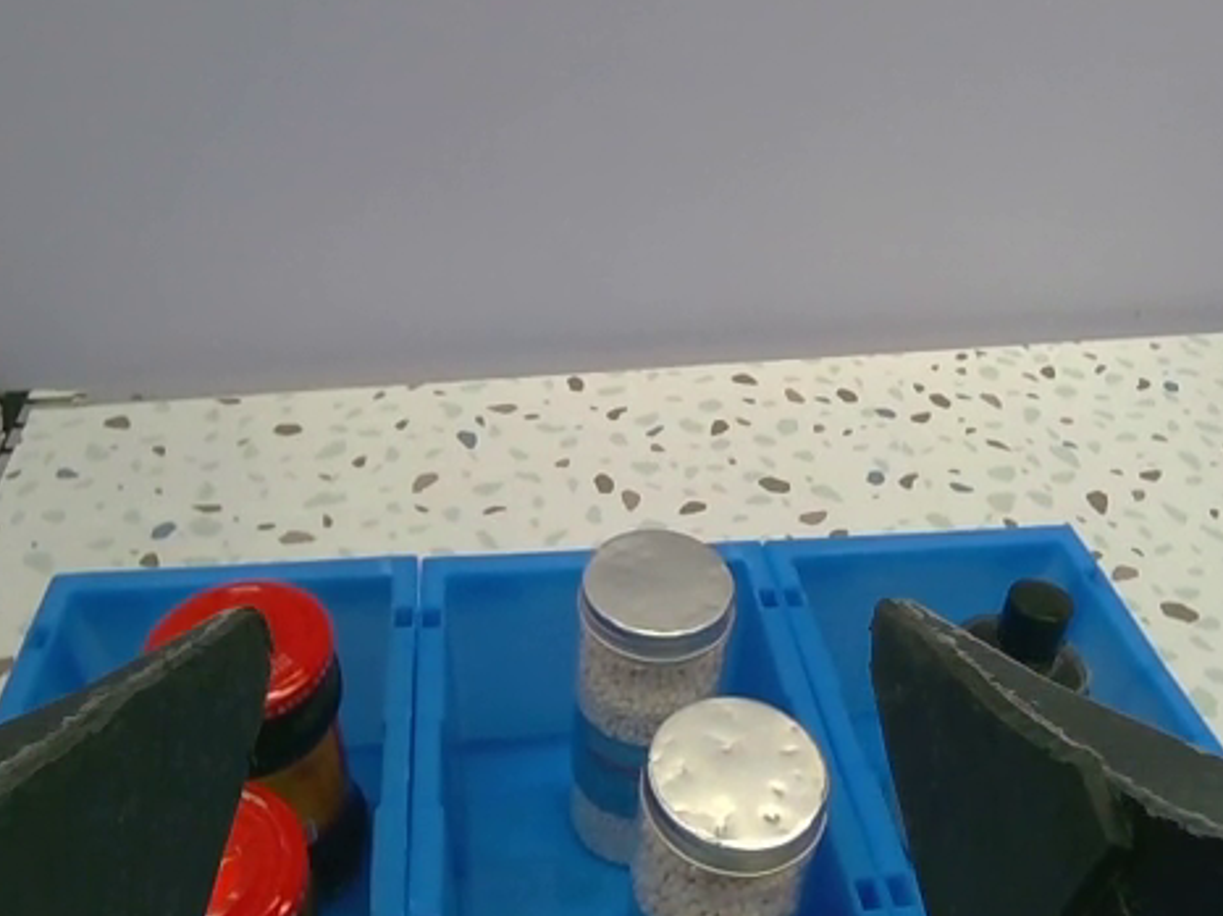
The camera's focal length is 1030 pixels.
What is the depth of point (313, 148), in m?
0.67
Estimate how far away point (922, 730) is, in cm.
12.3
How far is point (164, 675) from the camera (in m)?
0.11
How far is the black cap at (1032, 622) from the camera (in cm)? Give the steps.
Physical size ≈ 2.4 cm
Edges: (1001, 612), (1063, 633)
Size in the image = √((1063 - 1001)² + (633 - 612)²) = 65 px
Distance from the camera = focal length · physical size / size in the image = 1030 · 2.4 / 65 = 38.0 cm
